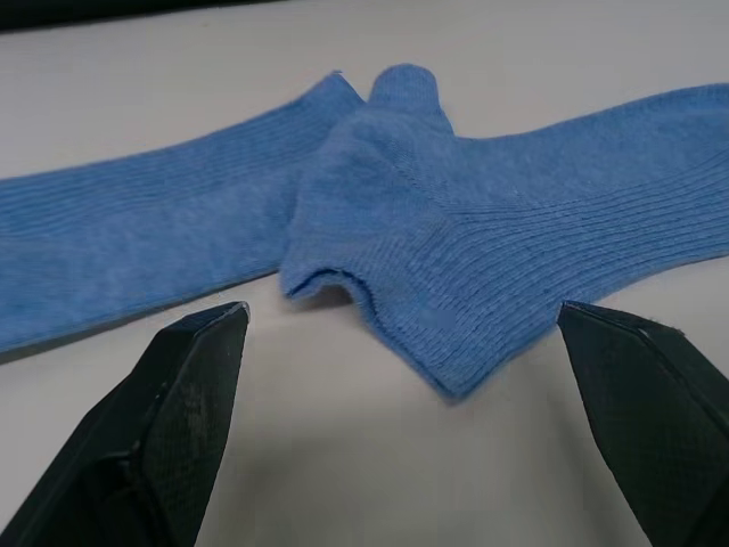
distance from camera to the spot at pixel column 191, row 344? 72 millimetres
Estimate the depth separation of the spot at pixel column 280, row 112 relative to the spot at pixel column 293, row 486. 95 millimetres
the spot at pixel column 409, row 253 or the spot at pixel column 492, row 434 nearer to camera the spot at pixel column 492, row 434
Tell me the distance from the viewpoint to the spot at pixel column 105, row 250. 139 millimetres
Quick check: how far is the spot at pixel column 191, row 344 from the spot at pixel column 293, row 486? 42 millimetres
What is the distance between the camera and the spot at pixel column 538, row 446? 99 millimetres
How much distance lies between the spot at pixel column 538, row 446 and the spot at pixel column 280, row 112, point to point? 156 millimetres
